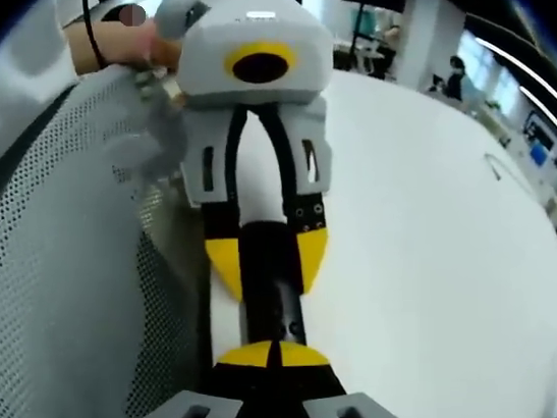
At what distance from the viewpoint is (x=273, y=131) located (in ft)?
0.45

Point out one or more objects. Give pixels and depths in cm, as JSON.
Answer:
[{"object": "remote", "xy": [271, 300], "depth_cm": 13.0}]

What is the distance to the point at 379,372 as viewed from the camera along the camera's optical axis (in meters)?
0.11

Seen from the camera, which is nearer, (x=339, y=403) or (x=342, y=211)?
(x=339, y=403)

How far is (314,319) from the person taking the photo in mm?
137

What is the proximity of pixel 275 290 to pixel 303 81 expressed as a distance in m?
0.12

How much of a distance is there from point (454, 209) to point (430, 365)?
0.674 ft

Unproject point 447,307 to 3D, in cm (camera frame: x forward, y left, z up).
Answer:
(14.1, -16.1, -8.5)

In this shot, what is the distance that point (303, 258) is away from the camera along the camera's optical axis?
133mm

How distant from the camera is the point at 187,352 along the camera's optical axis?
0.13 metres

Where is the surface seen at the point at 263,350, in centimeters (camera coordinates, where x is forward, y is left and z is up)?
(8.6, 0.7, -6.6)

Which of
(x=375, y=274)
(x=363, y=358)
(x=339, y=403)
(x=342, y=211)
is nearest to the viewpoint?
(x=339, y=403)

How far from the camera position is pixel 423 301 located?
0.15 metres

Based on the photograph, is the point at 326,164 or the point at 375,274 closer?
the point at 326,164

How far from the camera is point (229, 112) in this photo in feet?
0.39

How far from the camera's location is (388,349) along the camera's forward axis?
0.12 metres

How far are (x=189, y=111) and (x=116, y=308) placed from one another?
14.1 centimetres

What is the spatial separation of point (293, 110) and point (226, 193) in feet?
0.21
